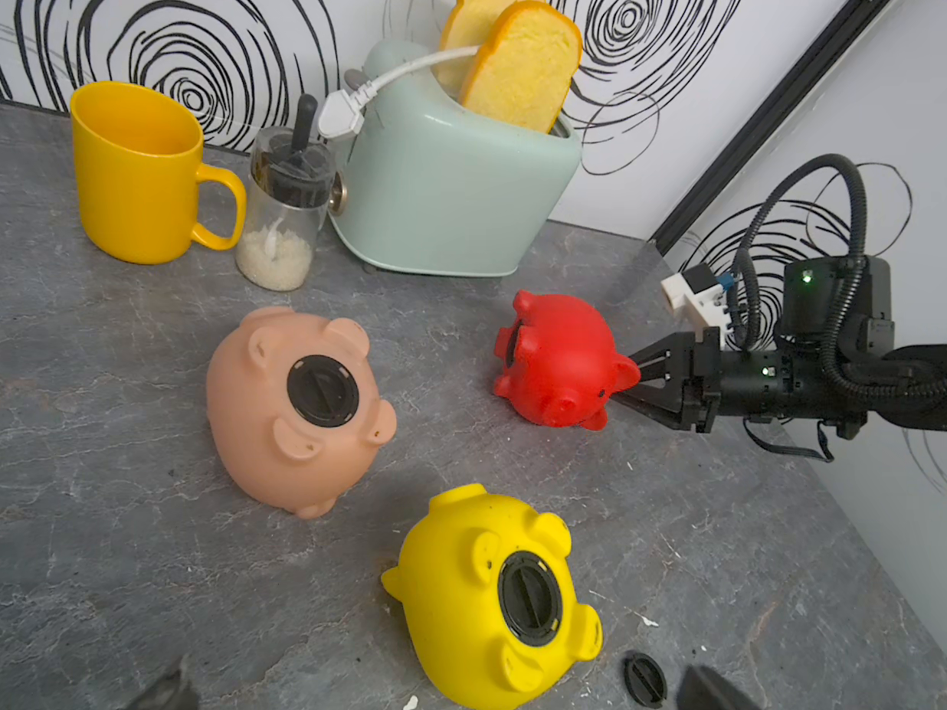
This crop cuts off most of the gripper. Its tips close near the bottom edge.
Camera-to-pink piggy bank at (299, 416) range (centimeters)?

Approximately 28.5 cm.

Robot, how far forward along the gripper's axis is the yellow piggy bank at (499, 620) from your fingertips (centimeters)?

Approximately 12.5 cm.

The red pig at (565, 368) within 20 cm of the fingers' ends?

Nope.

For the pink piggy bank at (299, 416), what's the left/right correction for the gripper (centimeters)?

Left: 7.5 cm.

